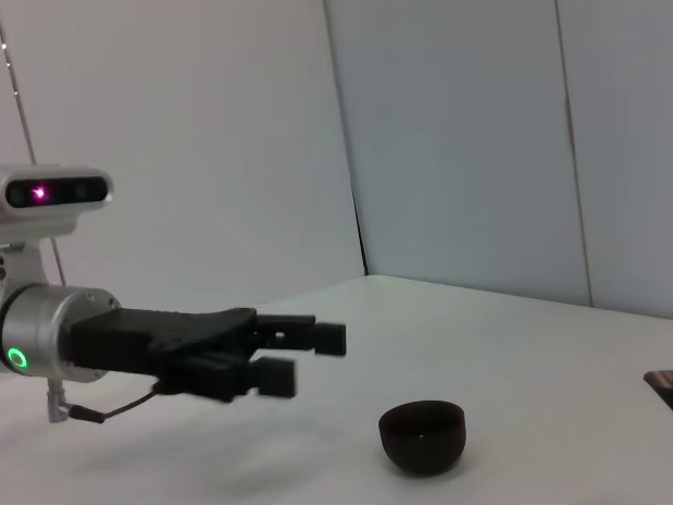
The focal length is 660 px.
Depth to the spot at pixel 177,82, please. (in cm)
About 80.1 cm

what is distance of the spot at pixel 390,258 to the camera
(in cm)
About 91.5 cm

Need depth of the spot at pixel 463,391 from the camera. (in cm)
About 50.3 cm

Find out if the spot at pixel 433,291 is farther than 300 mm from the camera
Yes

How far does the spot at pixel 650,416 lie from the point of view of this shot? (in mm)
About 418 mm

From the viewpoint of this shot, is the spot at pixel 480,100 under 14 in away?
No

